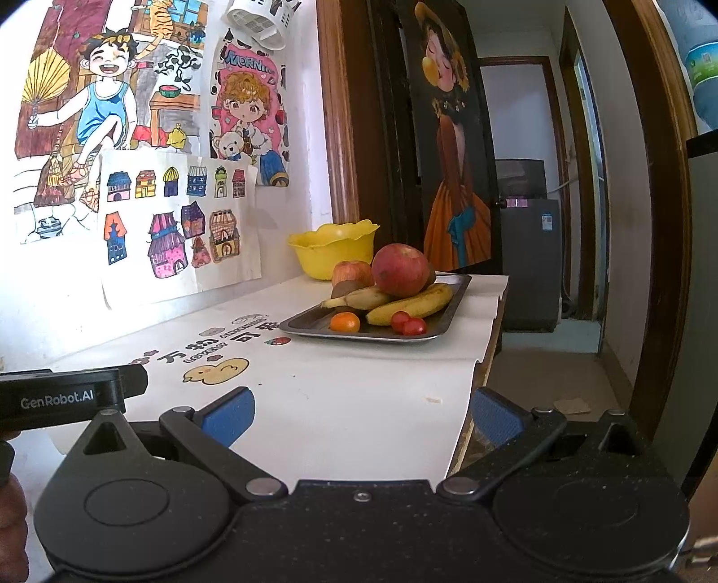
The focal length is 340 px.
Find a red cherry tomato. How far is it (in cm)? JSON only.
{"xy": [415, 326], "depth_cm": 34.4}
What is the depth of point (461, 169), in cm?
126.0
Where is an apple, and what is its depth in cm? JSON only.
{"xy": [400, 268], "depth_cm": 38.2}
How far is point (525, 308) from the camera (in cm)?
194.2
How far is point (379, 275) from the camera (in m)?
0.395
